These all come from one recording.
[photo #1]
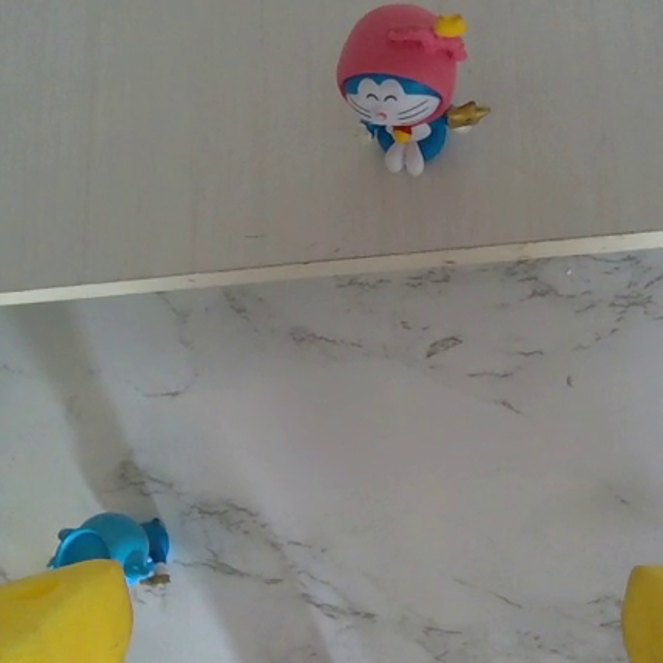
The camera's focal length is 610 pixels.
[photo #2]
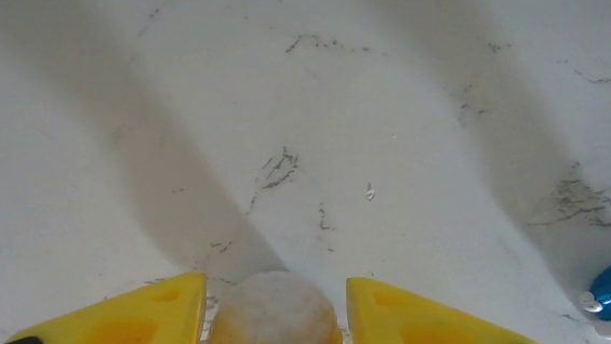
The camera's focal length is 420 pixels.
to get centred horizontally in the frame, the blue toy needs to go left.
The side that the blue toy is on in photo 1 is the left.
